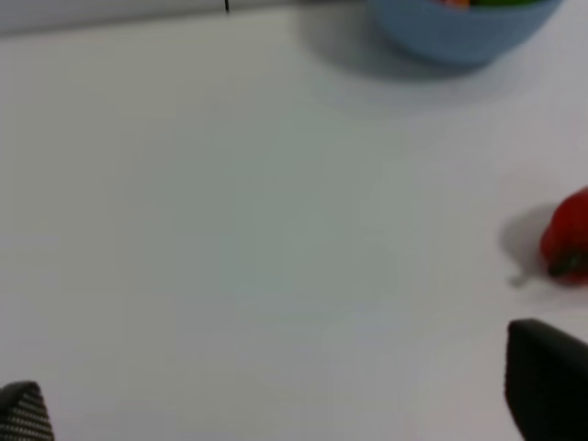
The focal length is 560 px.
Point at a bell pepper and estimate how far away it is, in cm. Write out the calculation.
Position in the image: (568, 235)
Endpoints: (563, 200), (563, 281)
Size in the image = 281 − 200 = 81 px
True size ≈ 6.0 cm
Depth = focal length × true size ÷ size in the image = 560 × 6.0 ÷ 81 = 41.5 cm
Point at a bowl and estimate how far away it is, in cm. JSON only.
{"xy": [458, 32], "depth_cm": 50.2}
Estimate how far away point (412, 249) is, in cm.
42.9
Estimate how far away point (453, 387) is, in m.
0.358
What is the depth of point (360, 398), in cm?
35.3
